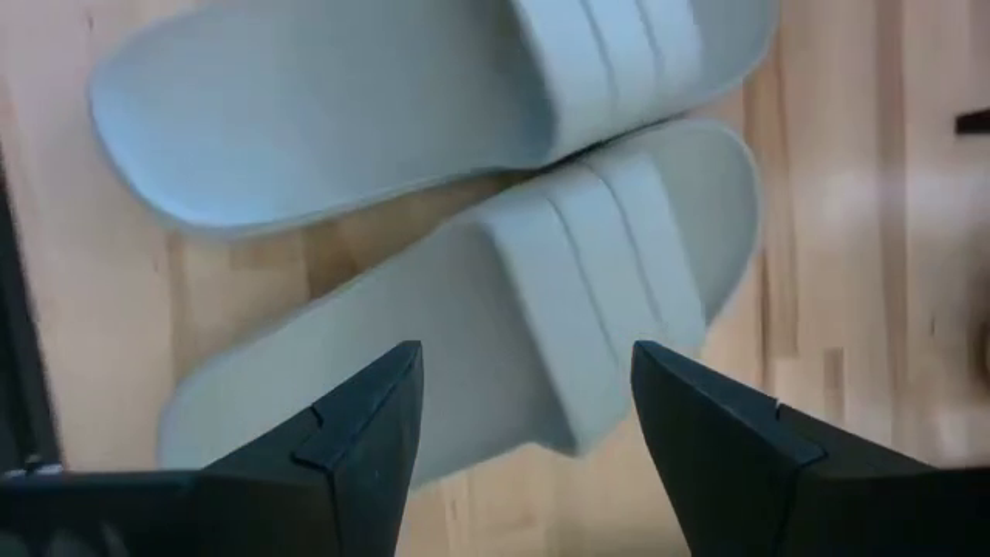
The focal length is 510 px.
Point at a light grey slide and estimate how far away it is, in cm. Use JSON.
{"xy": [290, 109], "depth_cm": 19.1}
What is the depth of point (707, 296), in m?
0.217
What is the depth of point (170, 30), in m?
0.180
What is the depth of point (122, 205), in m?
0.181
